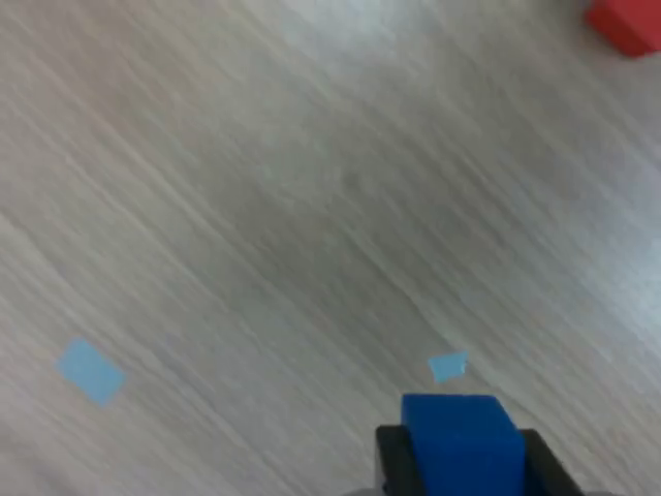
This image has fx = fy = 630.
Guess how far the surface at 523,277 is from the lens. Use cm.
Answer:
Approx. 26.0 cm.
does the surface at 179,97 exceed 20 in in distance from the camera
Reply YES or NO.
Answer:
NO.
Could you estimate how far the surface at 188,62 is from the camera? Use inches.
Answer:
Approx. 9.9 in.
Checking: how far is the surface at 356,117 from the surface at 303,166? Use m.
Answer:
Approx. 0.029 m.
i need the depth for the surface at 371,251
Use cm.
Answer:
Approx. 26.2 cm.
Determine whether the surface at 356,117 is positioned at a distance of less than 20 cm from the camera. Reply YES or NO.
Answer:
NO.
